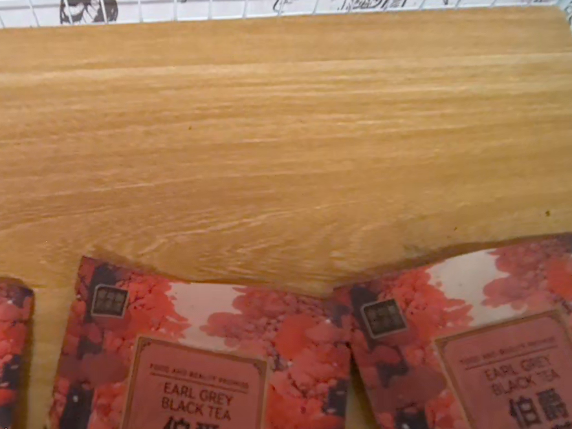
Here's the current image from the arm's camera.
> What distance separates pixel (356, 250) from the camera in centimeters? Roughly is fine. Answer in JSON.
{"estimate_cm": 15}
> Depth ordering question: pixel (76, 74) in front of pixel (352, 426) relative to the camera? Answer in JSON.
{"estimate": false}
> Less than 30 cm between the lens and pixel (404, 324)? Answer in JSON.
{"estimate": true}
